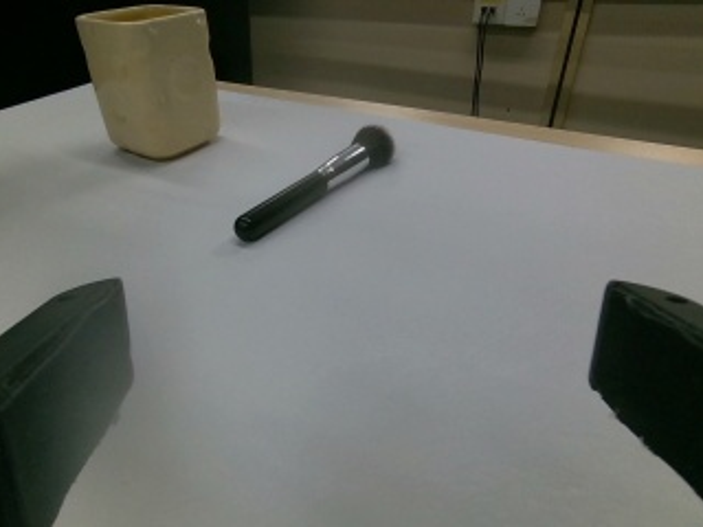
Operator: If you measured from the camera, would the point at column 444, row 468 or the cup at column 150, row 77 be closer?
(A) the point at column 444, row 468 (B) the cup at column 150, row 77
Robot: (A) the point at column 444, row 468
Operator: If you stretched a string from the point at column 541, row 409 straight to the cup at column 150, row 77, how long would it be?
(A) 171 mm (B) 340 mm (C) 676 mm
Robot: (B) 340 mm
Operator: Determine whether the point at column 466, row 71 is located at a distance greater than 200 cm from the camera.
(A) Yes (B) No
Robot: (B) No
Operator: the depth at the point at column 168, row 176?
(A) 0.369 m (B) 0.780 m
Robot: (A) 0.369 m
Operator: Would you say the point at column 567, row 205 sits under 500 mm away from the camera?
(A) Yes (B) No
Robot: (A) Yes
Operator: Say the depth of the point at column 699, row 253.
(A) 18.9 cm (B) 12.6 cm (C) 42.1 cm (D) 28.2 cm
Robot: (D) 28.2 cm
